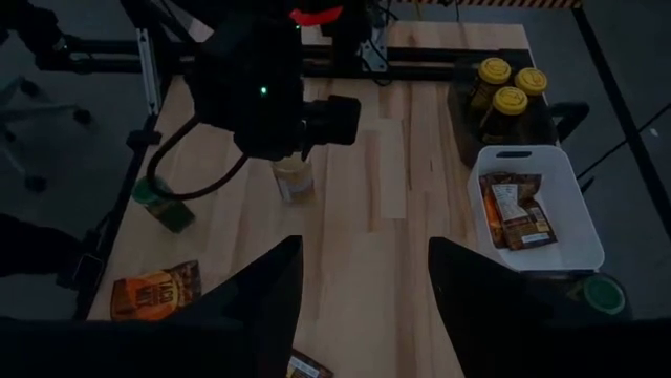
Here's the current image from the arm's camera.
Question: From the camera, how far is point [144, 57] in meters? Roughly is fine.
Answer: About 0.6 metres from the camera.

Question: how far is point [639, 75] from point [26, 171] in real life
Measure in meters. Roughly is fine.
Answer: Around 3.2 metres.

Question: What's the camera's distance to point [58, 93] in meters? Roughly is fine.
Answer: 1.8 metres, roughly.

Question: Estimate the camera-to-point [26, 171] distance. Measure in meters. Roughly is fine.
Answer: Somewhere near 1.5 metres.

